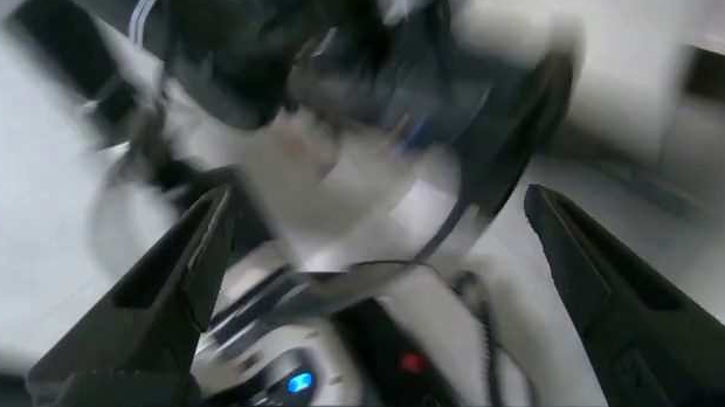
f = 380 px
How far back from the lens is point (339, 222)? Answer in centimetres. 102.5 centimetres
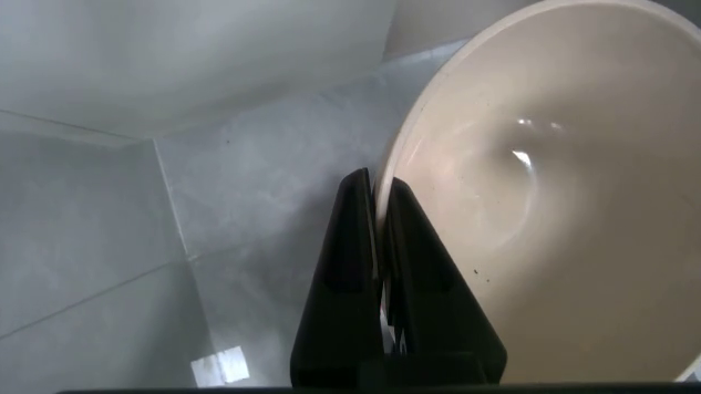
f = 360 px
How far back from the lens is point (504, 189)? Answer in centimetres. 16.2 centimetres
